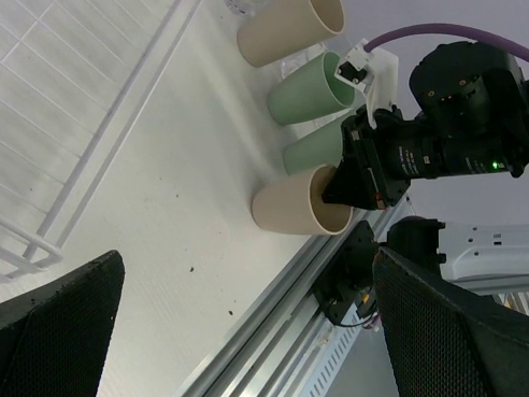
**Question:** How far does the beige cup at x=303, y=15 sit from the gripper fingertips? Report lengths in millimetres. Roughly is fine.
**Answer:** 431 millimetres.

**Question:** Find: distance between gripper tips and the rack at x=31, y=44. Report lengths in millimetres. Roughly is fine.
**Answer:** 332 millimetres.

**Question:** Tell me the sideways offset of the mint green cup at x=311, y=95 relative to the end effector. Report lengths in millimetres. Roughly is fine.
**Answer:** Right: 82 millimetres.

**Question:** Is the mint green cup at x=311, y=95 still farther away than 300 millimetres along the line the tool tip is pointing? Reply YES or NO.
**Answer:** YES.

